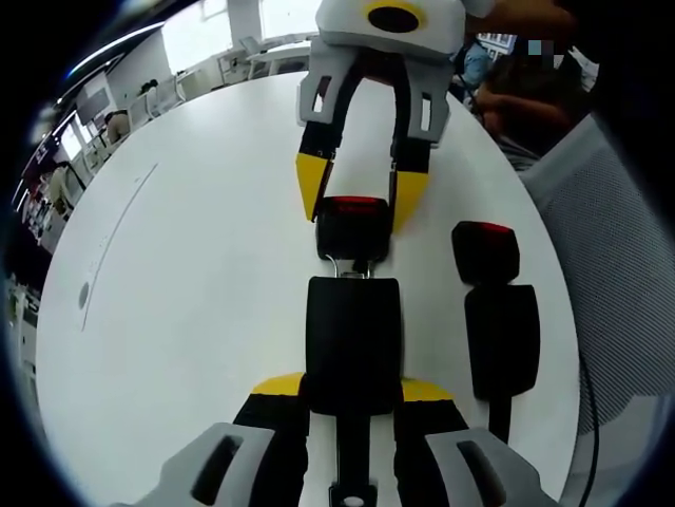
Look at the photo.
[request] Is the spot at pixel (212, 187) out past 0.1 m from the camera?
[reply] yes
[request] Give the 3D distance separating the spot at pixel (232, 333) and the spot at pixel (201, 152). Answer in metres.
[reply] Just about 0.264 m.
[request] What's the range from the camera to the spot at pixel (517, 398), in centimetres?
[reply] Maybe 11.5 cm.
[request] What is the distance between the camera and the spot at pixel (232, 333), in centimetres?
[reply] The spot at pixel (232, 333) sits about 13.7 cm away.
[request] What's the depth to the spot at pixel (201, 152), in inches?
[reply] Depth: 9.3 in.
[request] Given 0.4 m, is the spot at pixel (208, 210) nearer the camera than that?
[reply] yes
